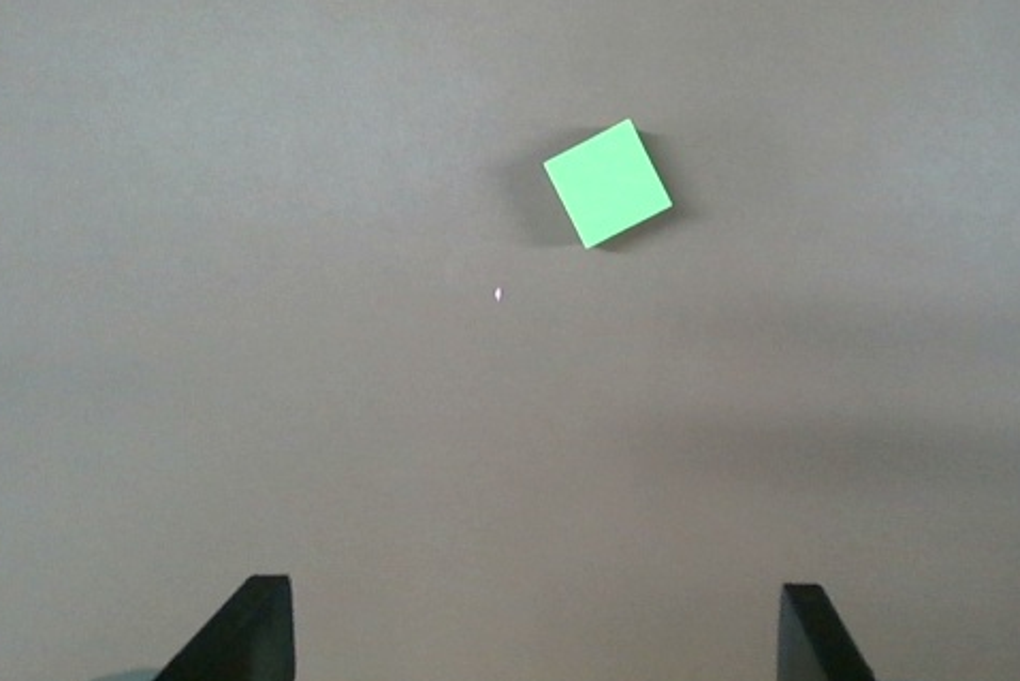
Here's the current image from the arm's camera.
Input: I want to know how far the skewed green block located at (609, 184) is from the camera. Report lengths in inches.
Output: 20.4
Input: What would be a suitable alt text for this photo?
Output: A bright green square block sits at an angle on a plain grey-brown surface, with two dark gripper fingers at the bottom of the view.
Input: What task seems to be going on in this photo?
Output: An open gripper seems to be getting ready to pick up a green block from a flat surface.
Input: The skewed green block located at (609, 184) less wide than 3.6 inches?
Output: Yes.
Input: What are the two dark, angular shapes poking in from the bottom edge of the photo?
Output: They appear to be the fingers of the gripper that carries the camera.
